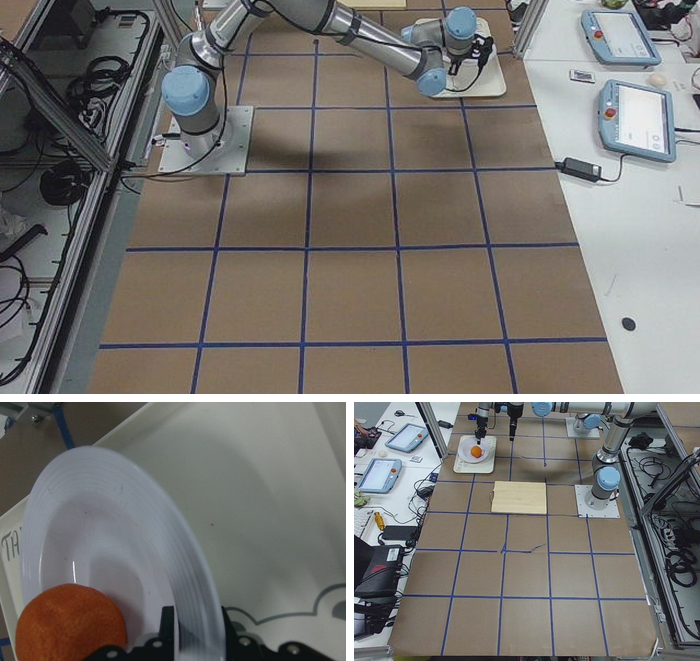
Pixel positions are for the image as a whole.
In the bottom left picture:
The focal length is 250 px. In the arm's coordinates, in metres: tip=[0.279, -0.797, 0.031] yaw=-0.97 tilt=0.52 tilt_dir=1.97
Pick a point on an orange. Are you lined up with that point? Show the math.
Orange: pixel (69, 622)
Where the gripper would land: (192, 622)
Offset right in the picture ≈ -0.070 m
Offset up in the picture ≈ 0.000 m
Picture right, in the arm's axes = (cos(yaw), sin(yaw)) = (cos(-0.97), sin(-0.97)) = (0.565, -0.825)
Picture up, in the arm's axes = (-sin(yaw), cos(yaw)) = (0.825, 0.565)
Move = offset right * picture right + offset up * picture up = -0.070 * (0.565, -0.825) + 0.000 * (0.825, 0.565) = (-0.040, 0.058) m
Target = tip + move = (0.279, -0.797) + (-0.040, 0.058) = (0.239, -0.739) m
Length of the move = sqrt((-0.040)^2 + 0.058^2) = 0.070 m
Lined up (within 0.02 m)? 0.070 >= 0.02, so no
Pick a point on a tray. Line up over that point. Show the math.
Tray: pixel (270, 499)
Where the gripper would land: (192, 622)
Offset right in the picture ≈ 0.045 m
Offset up in the picture ≈ 0.077 m
Picture right, in the arm's axes = (cos(yaw), sin(yaw)) = (cos(-0.97), sin(-0.97)) = (0.565, -0.825)
Picture up, in the arm's axes = (-sin(yaw), cos(yaw)) = (0.825, 0.565)
Move = offset right * picture right + offset up * picture up = 0.045 * (0.565, -0.825) + 0.077 * (0.825, 0.565) = (0.089, 0.006) m
Target = tip + move = (0.279, -0.797) + (0.089, 0.006) = (0.368, -0.791) m
Length of the move = sqrt(0.089^2 + 0.006^2) = 0.089 m
Lined up already (within 0.02 m)? 0.089 >= 0.02, so no
